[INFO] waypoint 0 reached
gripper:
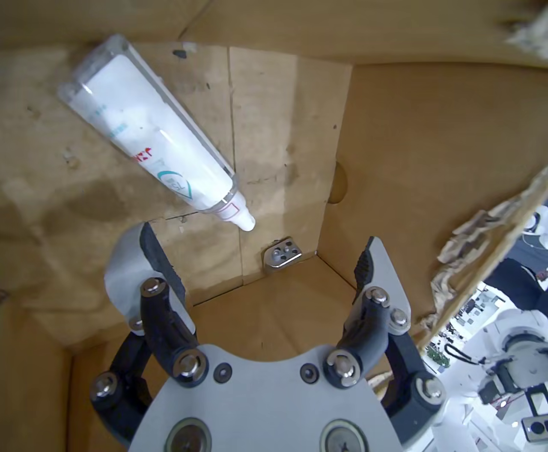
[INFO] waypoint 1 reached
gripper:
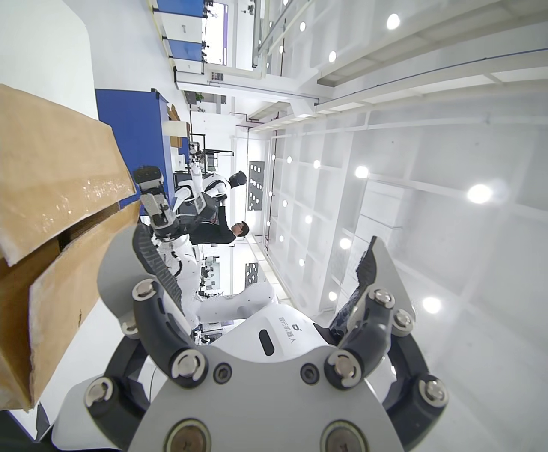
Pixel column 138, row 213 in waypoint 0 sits 14.9 cm from the camera.
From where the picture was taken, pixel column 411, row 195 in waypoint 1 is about 556.3 cm away.
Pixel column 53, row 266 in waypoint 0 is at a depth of 13.5 cm.
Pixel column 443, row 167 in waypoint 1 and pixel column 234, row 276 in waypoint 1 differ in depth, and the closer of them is pixel column 443, row 167 in waypoint 1.
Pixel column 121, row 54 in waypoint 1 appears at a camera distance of 232.3 cm.
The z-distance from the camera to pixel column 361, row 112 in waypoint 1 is 651.5 cm.
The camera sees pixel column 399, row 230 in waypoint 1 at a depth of 596.5 cm.
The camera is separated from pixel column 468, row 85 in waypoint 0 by 11.4 cm.
